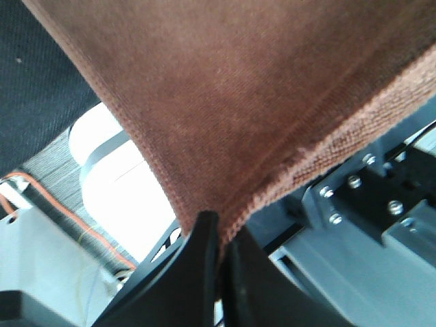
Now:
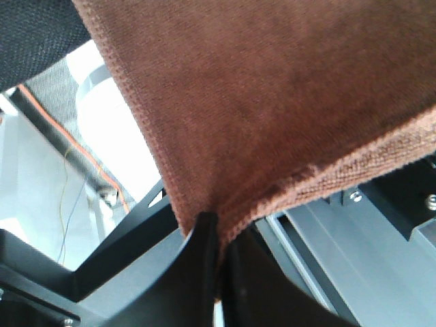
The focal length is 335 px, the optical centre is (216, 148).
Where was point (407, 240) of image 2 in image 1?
[384, 246]
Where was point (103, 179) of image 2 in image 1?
[118, 261]
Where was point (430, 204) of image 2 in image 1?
[392, 210]
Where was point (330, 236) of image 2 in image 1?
[328, 264]
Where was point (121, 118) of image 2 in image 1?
[122, 188]
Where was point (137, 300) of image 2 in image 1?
on the gripper
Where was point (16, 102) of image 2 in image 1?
[29, 196]
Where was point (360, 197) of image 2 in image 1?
[339, 218]
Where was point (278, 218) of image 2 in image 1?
[281, 258]
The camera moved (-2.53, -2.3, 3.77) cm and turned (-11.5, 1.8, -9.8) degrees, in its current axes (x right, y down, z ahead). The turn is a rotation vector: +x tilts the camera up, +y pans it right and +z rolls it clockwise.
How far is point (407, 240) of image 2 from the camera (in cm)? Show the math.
In image 1: (384, 246)
Lens distortion: small
Without the rotation = (384, 246) rotated by (11.5, -1.8, 9.8) degrees = (352, 200)
Parallax in x = 352 - 407 = -55 px
Pixels from centre = 352 - 216 = 136 px
Depth = (focal length * move right - pixels from centre * move ahead) / parallax = (335 * (-2.53) - 136 * 3.77) / (-55) = (-847.55 - 512.72) / (-55) = -1360.27 / (-55) = 24.7 cm
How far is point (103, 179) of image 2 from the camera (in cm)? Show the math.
In image 1: (118, 261)
Lens distortion: small
Without the rotation = (118, 261) rotated by (11.5, -1.8, 9.8) degrees = (99, 173)
Parallax in y = 173 - 179 = -6 px, too small to triangulate
Estimated depth: about 119.3 cm
